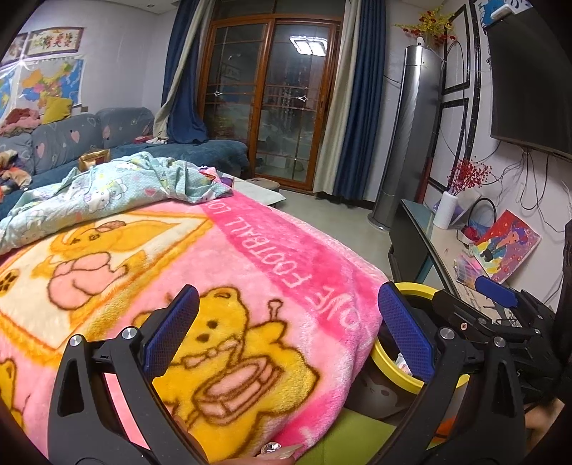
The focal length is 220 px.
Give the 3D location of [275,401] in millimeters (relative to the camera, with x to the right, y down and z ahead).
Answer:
(-10, 160, 157)

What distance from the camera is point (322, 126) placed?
7.317 ft

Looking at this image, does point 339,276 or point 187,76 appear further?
point 187,76

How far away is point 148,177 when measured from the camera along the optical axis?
498mm

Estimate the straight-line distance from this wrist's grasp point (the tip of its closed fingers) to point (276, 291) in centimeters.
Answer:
18.4

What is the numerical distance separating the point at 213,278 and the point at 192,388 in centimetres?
17.2

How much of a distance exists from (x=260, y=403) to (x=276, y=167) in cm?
265.6

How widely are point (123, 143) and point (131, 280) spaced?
2.715 meters

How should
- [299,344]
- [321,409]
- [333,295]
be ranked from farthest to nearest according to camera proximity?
[333,295] > [299,344] > [321,409]

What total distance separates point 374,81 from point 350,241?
1545mm

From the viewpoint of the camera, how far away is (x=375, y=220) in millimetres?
1962

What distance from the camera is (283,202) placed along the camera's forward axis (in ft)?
7.015

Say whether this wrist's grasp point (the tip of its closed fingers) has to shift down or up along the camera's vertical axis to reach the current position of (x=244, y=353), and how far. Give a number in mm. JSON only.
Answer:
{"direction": "down", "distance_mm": 101}

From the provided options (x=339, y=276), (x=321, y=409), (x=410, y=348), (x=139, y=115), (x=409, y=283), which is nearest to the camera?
(x=410, y=348)

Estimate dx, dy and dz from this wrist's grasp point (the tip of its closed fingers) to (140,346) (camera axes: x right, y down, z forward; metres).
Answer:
(-0.055, 0.010, -0.070)

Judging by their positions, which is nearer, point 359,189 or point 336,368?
point 336,368

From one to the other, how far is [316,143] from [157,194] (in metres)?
2.132

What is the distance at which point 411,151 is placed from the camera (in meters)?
1.580

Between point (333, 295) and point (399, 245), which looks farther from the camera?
point (399, 245)

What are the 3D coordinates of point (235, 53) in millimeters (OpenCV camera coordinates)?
(-624, -2156, 2039)

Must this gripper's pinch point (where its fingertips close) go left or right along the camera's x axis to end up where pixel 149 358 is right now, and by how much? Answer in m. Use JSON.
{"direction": "left", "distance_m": 0.048}

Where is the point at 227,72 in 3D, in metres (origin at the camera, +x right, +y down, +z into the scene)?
(-0.736, -1.944, 2.192)

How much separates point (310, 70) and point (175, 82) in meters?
1.554

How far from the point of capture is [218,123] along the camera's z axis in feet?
8.306

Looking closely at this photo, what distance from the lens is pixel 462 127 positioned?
110.1cm

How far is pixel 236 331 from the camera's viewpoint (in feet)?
0.764

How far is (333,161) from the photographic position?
2.074m
